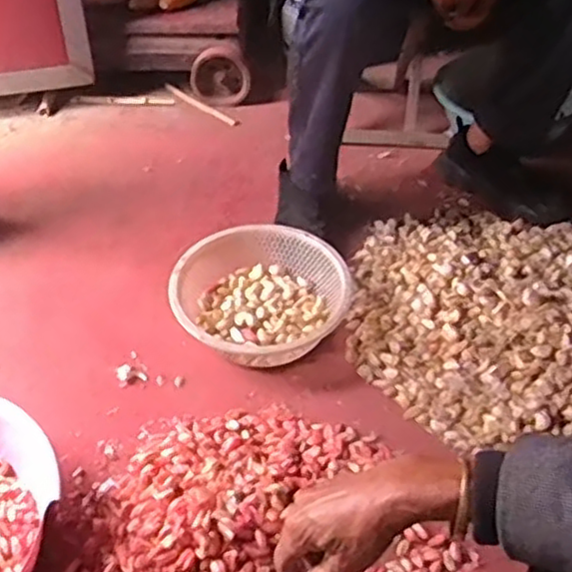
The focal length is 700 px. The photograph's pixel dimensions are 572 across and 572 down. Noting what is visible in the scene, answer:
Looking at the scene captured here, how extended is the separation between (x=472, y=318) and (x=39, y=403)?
672 millimetres

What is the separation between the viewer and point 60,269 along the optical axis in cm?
124.3

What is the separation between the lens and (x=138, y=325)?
3.760 ft

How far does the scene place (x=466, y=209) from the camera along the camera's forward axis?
1377 millimetres

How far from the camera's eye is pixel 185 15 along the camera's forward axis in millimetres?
1574

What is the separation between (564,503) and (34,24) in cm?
144.6

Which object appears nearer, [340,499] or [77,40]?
[340,499]

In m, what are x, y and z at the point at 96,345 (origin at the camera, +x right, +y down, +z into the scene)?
(-0.306, 0.097, 1.121)

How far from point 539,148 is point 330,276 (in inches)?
27.20

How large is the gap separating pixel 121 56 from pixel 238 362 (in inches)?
34.22

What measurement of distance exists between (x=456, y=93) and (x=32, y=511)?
127.0 cm

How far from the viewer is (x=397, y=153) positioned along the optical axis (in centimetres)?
150.1

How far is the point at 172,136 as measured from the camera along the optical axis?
5.303 feet

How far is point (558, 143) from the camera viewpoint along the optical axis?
1552mm

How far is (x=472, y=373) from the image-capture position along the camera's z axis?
1.059m

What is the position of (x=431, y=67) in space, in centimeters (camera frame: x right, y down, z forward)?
(33.6, -50.5, 164.2)

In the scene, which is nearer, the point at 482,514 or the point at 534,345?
the point at 482,514

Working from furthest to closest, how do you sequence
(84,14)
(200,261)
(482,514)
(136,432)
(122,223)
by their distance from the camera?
1. (84,14)
2. (122,223)
3. (200,261)
4. (136,432)
5. (482,514)

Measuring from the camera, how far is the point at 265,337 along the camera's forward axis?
109.4cm

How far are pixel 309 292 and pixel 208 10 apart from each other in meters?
0.783

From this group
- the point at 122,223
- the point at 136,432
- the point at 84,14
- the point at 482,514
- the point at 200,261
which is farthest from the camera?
the point at 84,14

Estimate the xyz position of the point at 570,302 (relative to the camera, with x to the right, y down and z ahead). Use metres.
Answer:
(0.448, 0.027, 1.124)

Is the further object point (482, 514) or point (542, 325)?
point (542, 325)
